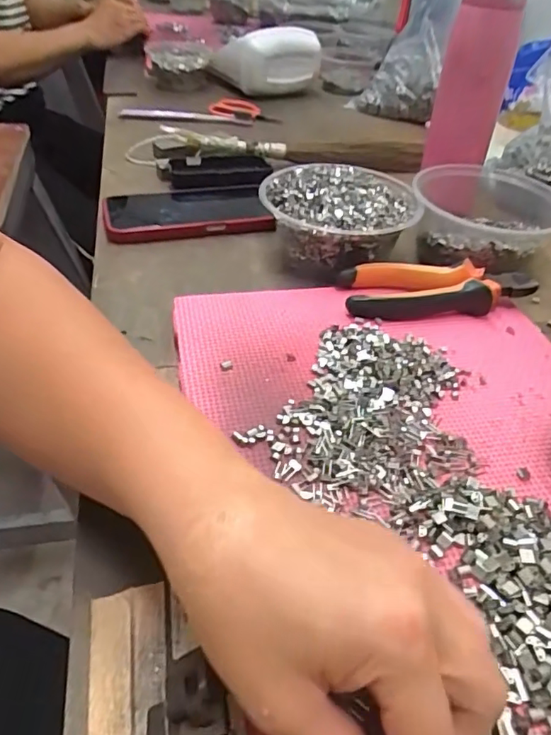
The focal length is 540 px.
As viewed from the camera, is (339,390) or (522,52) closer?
(339,390)

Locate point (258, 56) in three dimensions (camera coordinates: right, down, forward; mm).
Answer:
(-25, -474, 826)

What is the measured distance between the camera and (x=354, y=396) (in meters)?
0.335

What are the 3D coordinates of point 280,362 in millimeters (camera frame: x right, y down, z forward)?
(4, -4, 360)

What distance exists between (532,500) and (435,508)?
5.5 centimetres

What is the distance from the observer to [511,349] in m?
0.392

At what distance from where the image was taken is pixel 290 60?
84.9 centimetres

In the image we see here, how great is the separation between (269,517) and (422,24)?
3.004 ft

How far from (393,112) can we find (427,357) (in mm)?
638

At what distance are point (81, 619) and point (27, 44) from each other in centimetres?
101.5

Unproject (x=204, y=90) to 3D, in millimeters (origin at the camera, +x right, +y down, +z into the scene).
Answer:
(-116, -451, 884)

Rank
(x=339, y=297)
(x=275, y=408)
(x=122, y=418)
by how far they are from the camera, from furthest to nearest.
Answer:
(x=339, y=297)
(x=275, y=408)
(x=122, y=418)

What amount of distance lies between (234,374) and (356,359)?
0.266 feet

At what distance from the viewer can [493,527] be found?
0.266 m

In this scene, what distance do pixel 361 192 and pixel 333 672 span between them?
14.78 inches

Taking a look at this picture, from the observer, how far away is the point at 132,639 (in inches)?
9.33

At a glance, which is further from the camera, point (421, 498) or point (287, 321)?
point (287, 321)

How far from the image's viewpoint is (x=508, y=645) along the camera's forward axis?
0.753 feet

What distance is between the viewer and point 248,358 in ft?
1.179

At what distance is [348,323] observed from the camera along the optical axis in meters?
0.395

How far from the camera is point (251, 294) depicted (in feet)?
1.381

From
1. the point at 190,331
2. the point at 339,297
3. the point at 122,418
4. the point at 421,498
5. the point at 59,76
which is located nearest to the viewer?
the point at 122,418

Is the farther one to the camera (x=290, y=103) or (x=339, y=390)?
(x=290, y=103)
